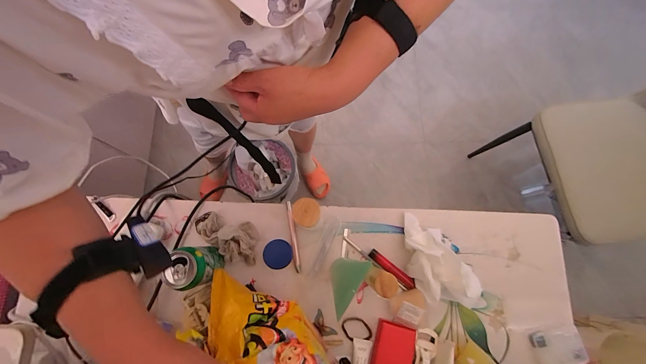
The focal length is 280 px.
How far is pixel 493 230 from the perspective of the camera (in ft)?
1.73

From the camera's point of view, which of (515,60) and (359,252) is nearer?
(359,252)

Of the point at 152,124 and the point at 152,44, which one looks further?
the point at 152,124

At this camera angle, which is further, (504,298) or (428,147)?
(428,147)

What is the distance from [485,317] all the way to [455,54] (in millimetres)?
1549

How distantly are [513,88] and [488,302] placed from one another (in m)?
1.36

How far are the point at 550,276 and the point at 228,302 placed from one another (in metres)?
0.57

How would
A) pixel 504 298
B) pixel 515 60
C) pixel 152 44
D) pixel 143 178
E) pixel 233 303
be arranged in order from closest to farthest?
1. pixel 152 44
2. pixel 233 303
3. pixel 504 298
4. pixel 143 178
5. pixel 515 60

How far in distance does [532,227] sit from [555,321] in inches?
6.53

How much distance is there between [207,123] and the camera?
20.41 inches

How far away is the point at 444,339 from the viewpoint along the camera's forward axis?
1.556ft

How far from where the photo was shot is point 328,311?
505 millimetres

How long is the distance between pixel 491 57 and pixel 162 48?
1826mm

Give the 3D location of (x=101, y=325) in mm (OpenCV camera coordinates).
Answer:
(-199, 129, 248)

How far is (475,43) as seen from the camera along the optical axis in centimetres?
160.4

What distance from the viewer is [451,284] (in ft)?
1.54

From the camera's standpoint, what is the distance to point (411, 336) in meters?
0.47

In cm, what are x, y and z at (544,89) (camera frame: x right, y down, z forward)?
(113.5, -47.5, 141.4)

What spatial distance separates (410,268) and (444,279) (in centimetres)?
5.9

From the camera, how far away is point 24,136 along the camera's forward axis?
0.21 meters

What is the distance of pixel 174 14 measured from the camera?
19.9 cm

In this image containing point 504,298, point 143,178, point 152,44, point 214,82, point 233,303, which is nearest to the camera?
point 152,44

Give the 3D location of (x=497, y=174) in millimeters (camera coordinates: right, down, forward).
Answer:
(851, -35, 1338)
